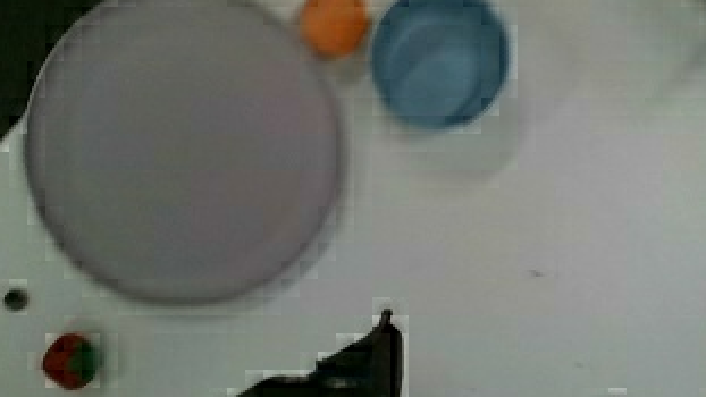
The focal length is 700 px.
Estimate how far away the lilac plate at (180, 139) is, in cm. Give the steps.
Actual span ≈ 23.7 cm
Opposite edges: (26, 144), (343, 144)
Apparent span = 343 - 26 = 317 px
Distance = focal length · actual span / apparent span = 700 · 23.7 / 317 = 52.3 cm
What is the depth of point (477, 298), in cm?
56.5
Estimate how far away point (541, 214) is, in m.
0.563
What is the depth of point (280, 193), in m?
0.545
